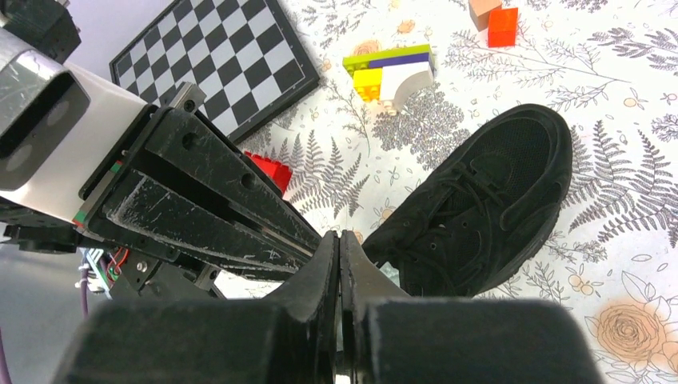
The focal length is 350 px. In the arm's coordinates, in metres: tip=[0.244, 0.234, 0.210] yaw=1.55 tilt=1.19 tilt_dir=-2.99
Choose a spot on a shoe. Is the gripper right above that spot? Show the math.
Shoe: at (472, 224)
Where the gripper would land: (401, 259)
Error right in the image: about 0.046 m
Error up in the image: about 0.025 m
Image right, in the arm's axes = (cos(yaw), sin(yaw)) = (cos(1.55), sin(1.55)) = (0.021, 1.000)
Image up, in the arm's axes = (-sin(yaw), cos(yaw)) = (-1.000, 0.021)
Move = error right * image right + error up * image up = 0.046 * (0.021, 1.000) + 0.025 * (-1.000, 0.021) = (-0.024, 0.047) m
Target = tip + move = (0.244, 0.234) + (-0.024, 0.047) = (0.220, 0.281) m
Length of the move = sqrt((-0.024)^2 + 0.047^2) = 0.053 m
Lined up (within 0.02 m)? 0.053 >= 0.02, so no
